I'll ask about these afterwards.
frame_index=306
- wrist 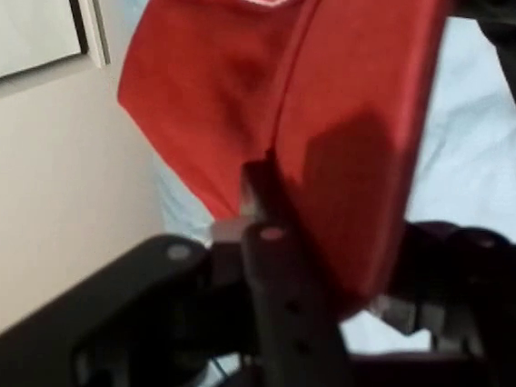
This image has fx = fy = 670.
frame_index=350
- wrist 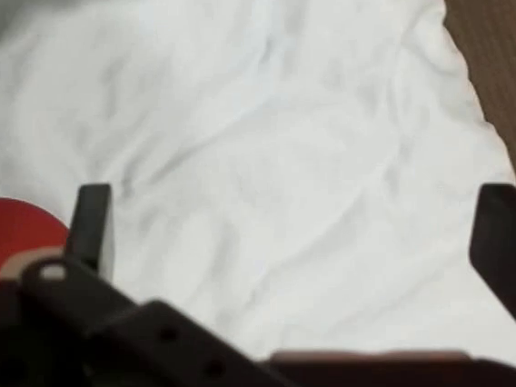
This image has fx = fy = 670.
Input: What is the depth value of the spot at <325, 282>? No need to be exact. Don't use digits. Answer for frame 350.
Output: twenty-three inches
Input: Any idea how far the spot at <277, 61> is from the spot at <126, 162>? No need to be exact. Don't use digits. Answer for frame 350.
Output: five inches
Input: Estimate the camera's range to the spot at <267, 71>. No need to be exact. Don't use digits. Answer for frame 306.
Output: six inches
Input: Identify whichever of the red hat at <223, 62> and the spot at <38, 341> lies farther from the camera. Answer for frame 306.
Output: the red hat at <223, 62>
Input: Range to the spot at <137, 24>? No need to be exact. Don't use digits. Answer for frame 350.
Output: eighteen inches
